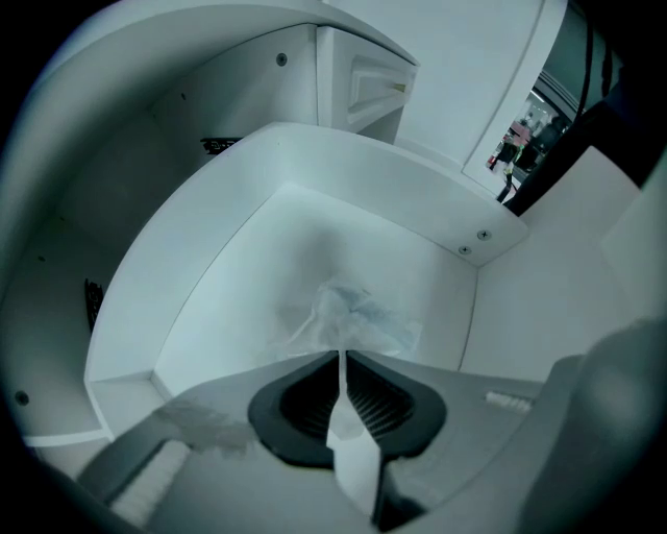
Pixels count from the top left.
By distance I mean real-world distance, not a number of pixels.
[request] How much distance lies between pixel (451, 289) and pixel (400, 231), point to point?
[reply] 9.5 centimeters
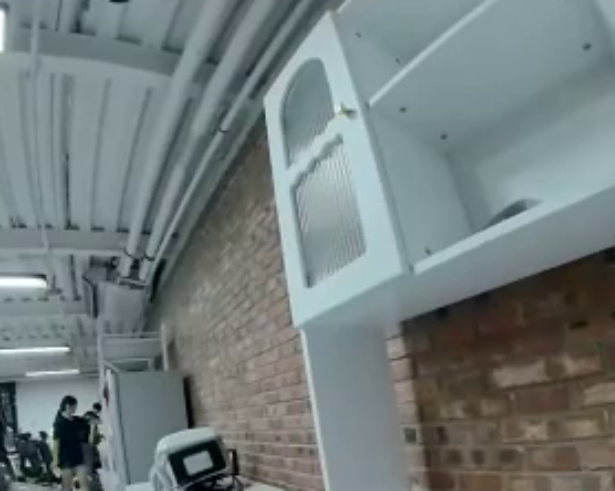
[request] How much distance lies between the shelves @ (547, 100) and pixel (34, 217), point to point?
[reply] 346.2 centimeters
